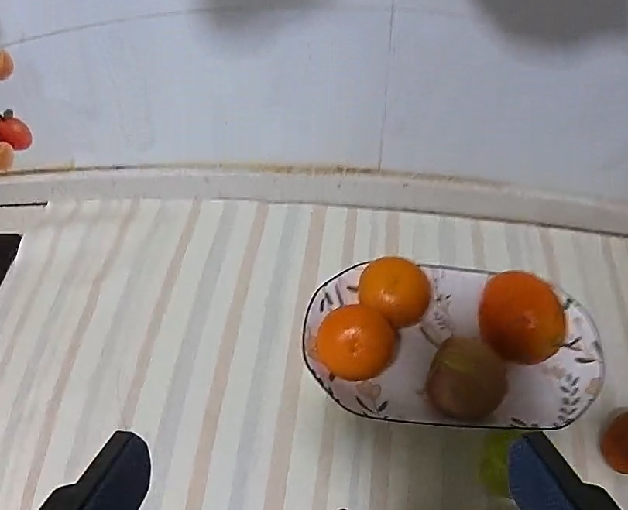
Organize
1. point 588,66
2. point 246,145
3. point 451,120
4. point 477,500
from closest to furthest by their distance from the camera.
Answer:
point 477,500
point 588,66
point 451,120
point 246,145

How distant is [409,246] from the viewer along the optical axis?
1.575ft

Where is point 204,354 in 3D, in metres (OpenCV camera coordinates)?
(-0.098, 0.087, 0.407)

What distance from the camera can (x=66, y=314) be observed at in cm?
43.8

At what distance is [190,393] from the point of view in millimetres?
384

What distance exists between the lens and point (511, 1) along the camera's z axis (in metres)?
0.32

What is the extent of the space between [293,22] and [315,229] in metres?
0.22

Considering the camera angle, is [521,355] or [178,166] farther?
[178,166]

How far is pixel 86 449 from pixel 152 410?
7.1 cm

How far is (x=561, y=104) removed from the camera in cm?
39.0

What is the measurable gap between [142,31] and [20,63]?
0.508 ft

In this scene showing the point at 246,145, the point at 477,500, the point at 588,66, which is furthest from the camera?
the point at 246,145

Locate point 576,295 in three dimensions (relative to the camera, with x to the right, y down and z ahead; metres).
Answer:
(0.271, 0.037, 0.436)

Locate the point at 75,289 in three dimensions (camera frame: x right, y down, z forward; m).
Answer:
(-0.253, 0.032, 0.457)

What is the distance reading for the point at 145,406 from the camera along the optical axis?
0.38m

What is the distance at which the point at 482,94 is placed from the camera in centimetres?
40.0

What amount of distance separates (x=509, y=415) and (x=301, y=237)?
269mm

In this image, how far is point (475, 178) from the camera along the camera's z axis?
480 millimetres

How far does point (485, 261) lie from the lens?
0.47 metres

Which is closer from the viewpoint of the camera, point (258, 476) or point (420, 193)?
point (258, 476)

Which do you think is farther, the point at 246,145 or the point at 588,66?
the point at 246,145

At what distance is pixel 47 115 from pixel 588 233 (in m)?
0.63

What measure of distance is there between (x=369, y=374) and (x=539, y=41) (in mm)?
317
